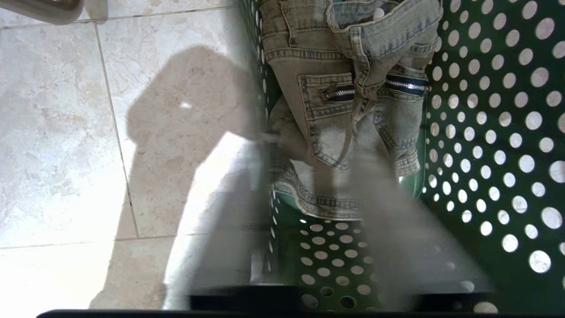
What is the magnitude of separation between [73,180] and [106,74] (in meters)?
0.164

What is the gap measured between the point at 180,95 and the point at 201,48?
0.252ft

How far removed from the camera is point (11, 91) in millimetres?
389

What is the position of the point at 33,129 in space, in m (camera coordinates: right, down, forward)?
(-0.355, -0.045, 0.403)

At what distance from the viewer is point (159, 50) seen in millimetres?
411

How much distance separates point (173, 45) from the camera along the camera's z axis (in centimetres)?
41.4

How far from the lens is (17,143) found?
0.402m

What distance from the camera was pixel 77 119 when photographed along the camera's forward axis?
1.332ft

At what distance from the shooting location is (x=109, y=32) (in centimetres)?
39.5

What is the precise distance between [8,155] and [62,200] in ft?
0.307

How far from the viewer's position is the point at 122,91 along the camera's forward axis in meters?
0.411

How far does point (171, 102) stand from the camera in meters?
0.427

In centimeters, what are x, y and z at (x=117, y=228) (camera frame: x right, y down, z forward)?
(-25.8, 10.4, 44.2)

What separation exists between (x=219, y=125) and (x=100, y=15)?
217mm

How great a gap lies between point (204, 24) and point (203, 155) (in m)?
0.192

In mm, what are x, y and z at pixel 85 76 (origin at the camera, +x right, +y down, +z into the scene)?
(-277, -120, 399)

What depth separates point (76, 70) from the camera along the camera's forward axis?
395mm

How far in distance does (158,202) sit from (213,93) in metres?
0.192
